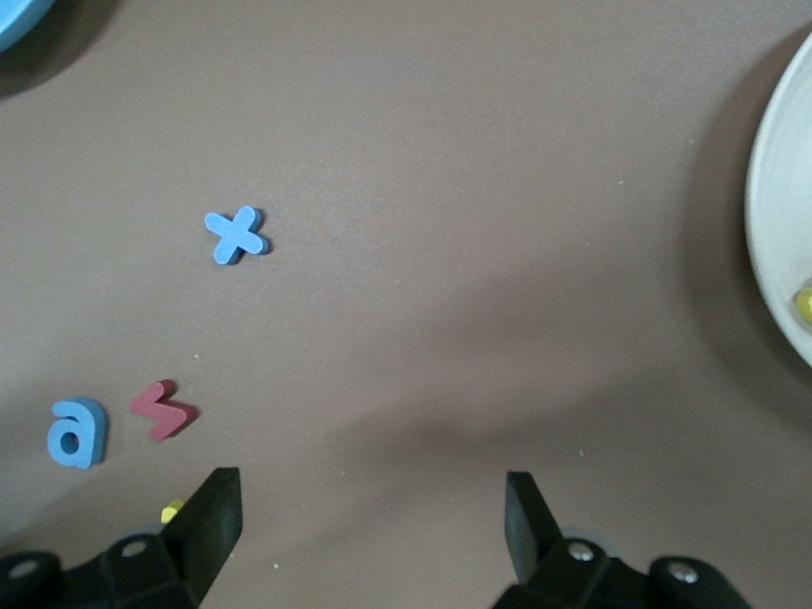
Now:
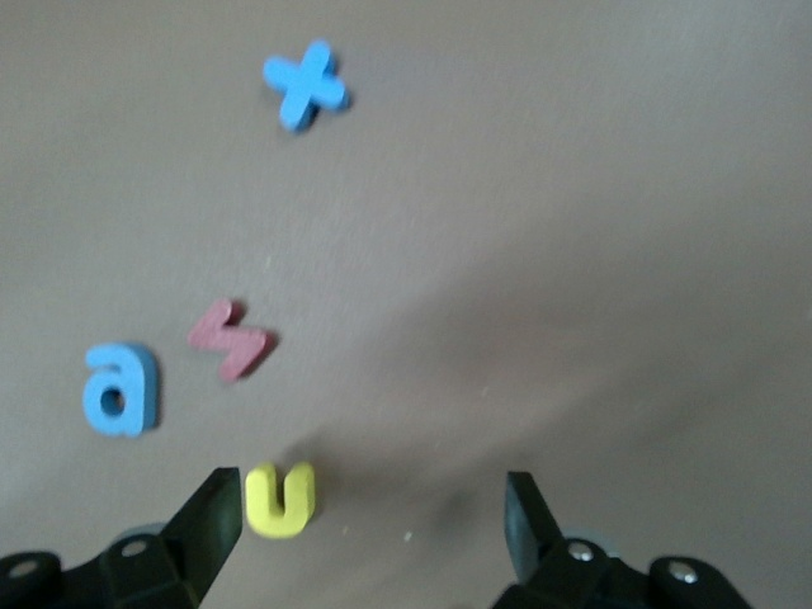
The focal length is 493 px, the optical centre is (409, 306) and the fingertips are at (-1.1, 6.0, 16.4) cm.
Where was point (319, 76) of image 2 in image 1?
[245, 230]
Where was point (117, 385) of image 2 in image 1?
[74, 430]
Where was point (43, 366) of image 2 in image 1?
[19, 407]
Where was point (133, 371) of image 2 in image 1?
[87, 422]
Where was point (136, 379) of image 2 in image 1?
[89, 429]
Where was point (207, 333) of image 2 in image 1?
[144, 404]
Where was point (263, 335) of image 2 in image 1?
[186, 410]
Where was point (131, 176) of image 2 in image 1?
[96, 280]
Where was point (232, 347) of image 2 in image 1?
[162, 415]
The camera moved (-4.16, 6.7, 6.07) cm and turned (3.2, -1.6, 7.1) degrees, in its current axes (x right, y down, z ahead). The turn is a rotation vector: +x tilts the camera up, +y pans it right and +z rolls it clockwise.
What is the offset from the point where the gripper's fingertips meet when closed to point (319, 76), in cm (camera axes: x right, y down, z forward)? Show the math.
Match in image 1: (245, 230)
Lens distortion: small
Corrected for the turn = (245, 230) rotated by (-3.2, 1.6, -7.1) degrees = (255, 278)
Parallax in y = 278 - 76 = 202 px
Pixels from centre = 278 - 306 = -28 px
Depth = (focal length * move down - pixels from centre * move ahead) / parallax = (493 * 6.7 - (-28) * 6.07) / 202 = (3303.1 - (-169.96)) / 202 = 3473.06 / 202 = 17.2 cm
Right of the camera = (x - centre x) * depth / focal length = (319 - 409) * 17.2 / 493 = -3.1 cm
Down from the camera = (y - centre y) * depth / focal length = (76 - 306) * 17.2 / 493 = -8.0 cm
From the fingertips = (right, down, depth) - fingertips = (-3.1, -8.0, 17.2) - (-1.1, 6.0, 16.4) = (-2.0, -14.0, 0.8) cm
Is that point where the fingertips would close? no
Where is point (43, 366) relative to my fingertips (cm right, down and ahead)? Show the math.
Match in image 1: (19, 407)
Lens distortion: small
Corrected for the turn = (19, 407) rotated by (-3.2, 1.6, -7.1) degrees = (52, 480)
Parallax in y = 480 - 366 = 114 px
Pixels from centre = 480 - 306 = 174 px
Depth = (focal length * move down - pixels from centre * move ahead) / parallax = (493 * 6.7 - 174 * 6.07) / 114 = (3303.1 - 1056.18) / 114 = 2246.92 / 114 = 19.7 cm
Right of the camera ~ -14.8 cm
Down from the camera ~ 2.4 cm
From the fingertips = (right, down, depth) - fingertips = (-14.8, 2.4, 19.7) - (-1.1, 6.0, 16.4) = (-13.7, -3.6, 3.3) cm
Is that point where the fingertips would close? no
